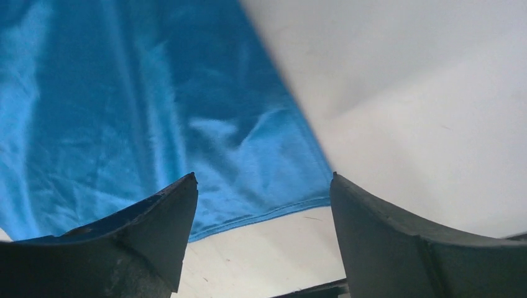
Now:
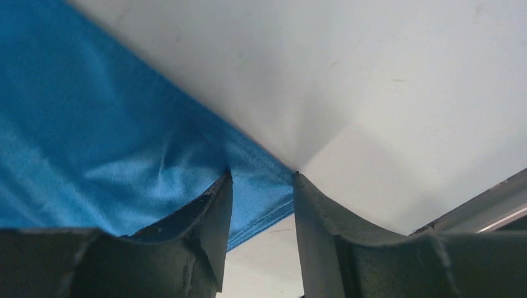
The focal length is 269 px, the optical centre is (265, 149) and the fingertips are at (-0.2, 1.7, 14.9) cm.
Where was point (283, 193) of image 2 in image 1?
[322, 187]
